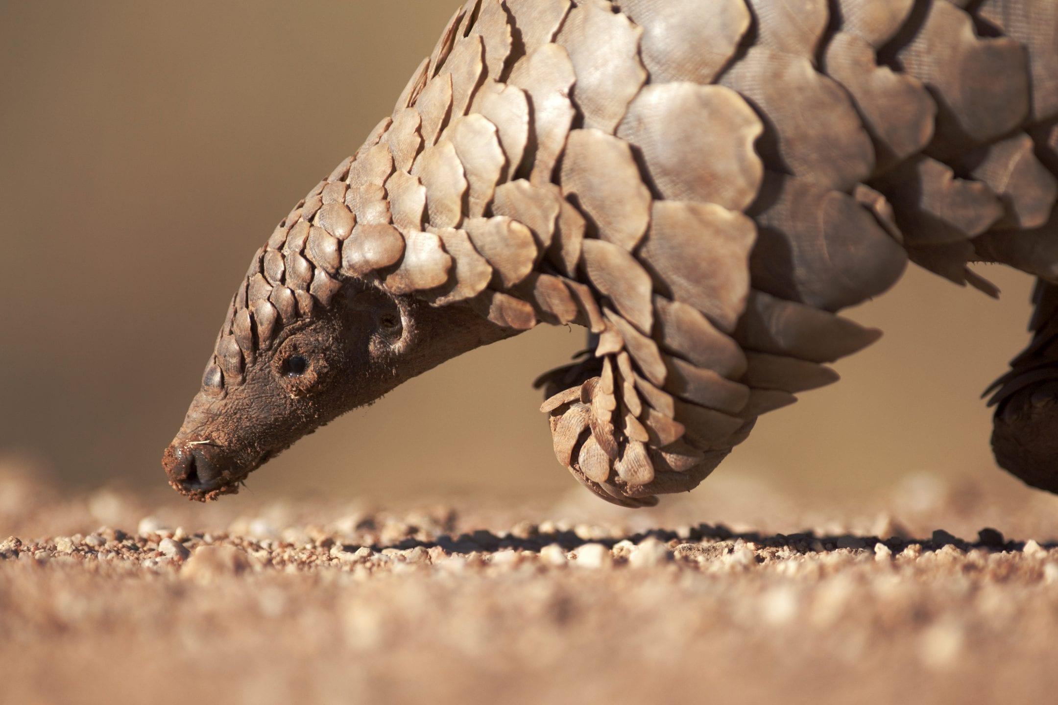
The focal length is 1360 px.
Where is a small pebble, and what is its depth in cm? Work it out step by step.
Location: (215, 562)
Endpoints: (180, 571), (249, 557)
Span in the image = √((249 - 180)² + (571 - 557)²) = 70 px
Real span ≈ 2.0 cm
Depth = focal length × real span / span in the image = 1360 × 2.0 / 70 = 38.9 cm
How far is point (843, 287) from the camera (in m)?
0.395
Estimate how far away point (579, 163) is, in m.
0.397
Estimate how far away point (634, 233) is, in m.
0.393
